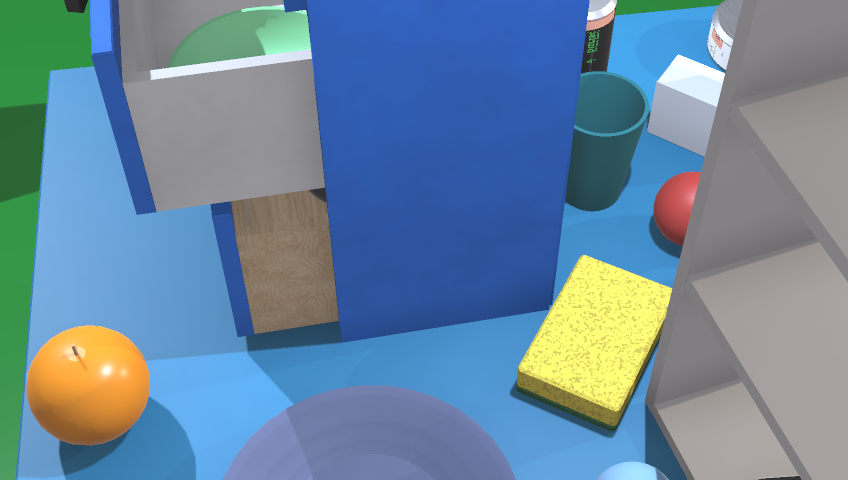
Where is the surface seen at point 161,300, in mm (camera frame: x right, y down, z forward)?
(-194, 45, 902)

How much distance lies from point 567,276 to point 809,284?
0.758ft

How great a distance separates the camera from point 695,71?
3.190 feet

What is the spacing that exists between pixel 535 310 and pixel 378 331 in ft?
0.380

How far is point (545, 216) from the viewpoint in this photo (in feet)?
2.662

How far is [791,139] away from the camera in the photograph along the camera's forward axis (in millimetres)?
594

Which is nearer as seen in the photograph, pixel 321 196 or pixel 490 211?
pixel 490 211

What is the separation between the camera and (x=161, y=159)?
72.5cm

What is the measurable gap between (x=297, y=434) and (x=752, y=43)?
0.399m

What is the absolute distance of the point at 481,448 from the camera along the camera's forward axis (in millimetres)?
799

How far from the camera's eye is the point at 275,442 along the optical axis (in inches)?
31.69

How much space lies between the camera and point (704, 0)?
8.218 ft

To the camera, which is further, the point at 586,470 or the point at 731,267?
the point at 586,470

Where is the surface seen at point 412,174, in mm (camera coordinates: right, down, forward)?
(-7, -40, 755)

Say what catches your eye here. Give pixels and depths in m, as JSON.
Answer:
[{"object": "box", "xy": [686, 104], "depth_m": 0.964}, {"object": "cup", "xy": [603, 151], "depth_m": 0.891}]

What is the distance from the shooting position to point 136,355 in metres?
0.805

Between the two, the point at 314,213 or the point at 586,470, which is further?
the point at 314,213

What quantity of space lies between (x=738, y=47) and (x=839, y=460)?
0.225m
